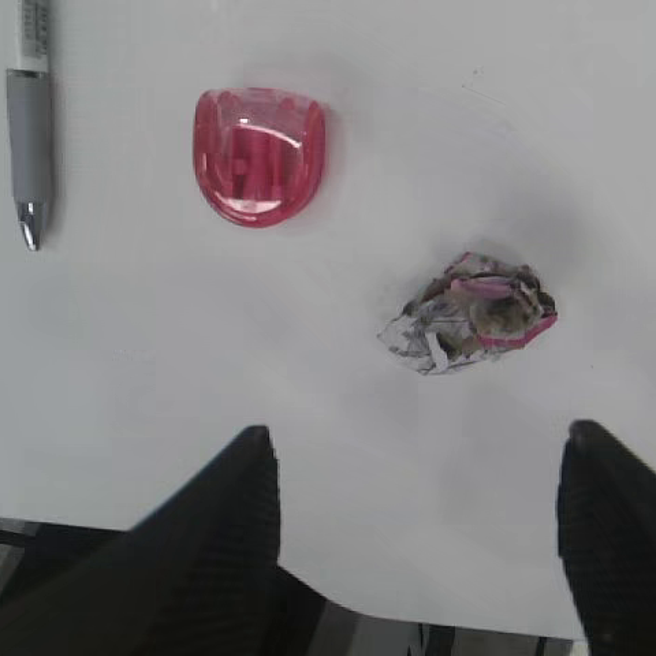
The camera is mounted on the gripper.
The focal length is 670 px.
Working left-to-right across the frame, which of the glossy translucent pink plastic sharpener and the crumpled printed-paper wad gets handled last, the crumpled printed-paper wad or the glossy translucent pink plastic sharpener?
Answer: The crumpled printed-paper wad.
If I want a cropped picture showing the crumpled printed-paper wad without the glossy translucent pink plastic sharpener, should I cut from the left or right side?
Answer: Left.
